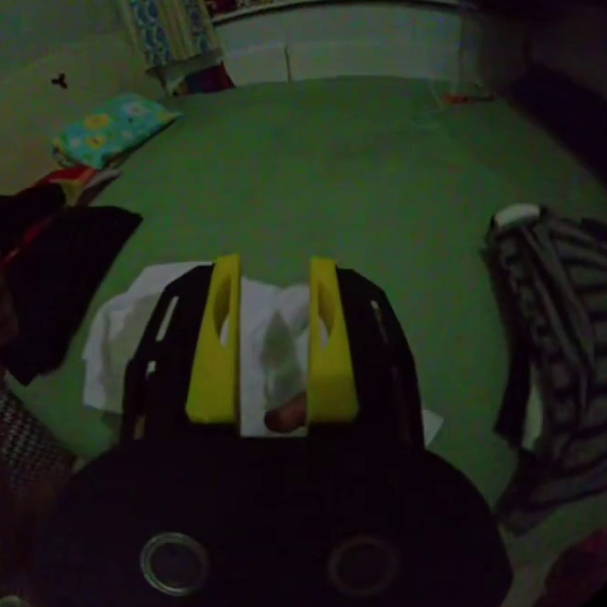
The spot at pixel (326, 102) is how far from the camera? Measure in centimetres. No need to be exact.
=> Roughly 96 cm.
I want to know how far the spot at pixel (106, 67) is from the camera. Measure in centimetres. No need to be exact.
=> Roughly 90 cm.
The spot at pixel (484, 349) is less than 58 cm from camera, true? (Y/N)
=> Y.
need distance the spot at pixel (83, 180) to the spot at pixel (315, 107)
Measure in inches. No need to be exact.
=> Roughly 41 in.
